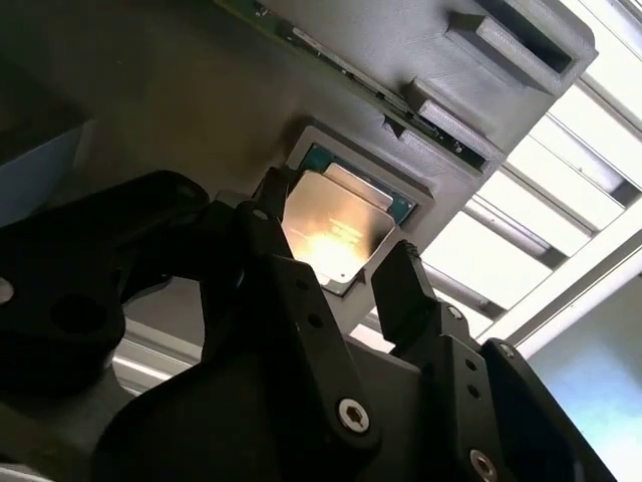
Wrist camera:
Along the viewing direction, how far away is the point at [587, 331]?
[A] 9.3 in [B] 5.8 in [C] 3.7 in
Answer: [A]
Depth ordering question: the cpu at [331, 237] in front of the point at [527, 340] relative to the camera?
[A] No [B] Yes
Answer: [B]
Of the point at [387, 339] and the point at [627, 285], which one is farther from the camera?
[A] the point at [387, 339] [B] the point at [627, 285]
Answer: [B]
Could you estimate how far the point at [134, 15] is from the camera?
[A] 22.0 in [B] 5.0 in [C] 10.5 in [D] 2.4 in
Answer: [B]
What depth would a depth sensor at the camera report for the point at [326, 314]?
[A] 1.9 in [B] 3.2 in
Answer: [B]
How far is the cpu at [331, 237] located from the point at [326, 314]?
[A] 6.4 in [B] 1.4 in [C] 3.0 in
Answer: [C]
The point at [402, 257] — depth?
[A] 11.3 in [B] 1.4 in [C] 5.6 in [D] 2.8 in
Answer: [C]
